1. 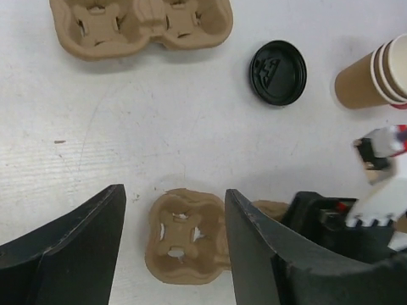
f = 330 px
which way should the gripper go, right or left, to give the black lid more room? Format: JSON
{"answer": "left"}
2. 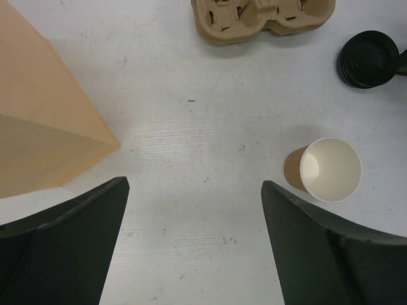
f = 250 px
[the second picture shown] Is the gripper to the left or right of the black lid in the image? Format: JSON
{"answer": "left"}
